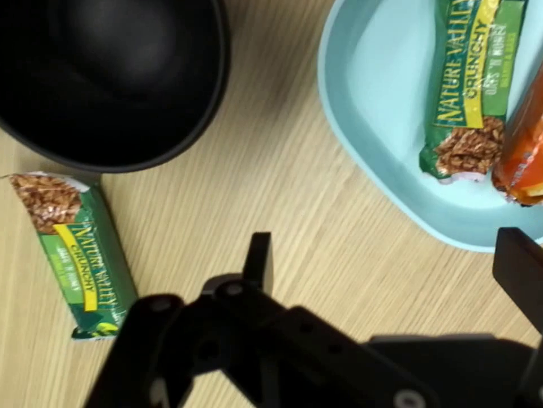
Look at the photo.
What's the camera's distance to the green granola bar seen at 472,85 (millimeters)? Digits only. 212
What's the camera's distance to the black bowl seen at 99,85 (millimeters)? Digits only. 230
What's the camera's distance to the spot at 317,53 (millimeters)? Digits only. 229
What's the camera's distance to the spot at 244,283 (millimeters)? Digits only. 120
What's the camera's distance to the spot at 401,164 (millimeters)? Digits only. 250
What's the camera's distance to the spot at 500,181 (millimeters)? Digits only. 229
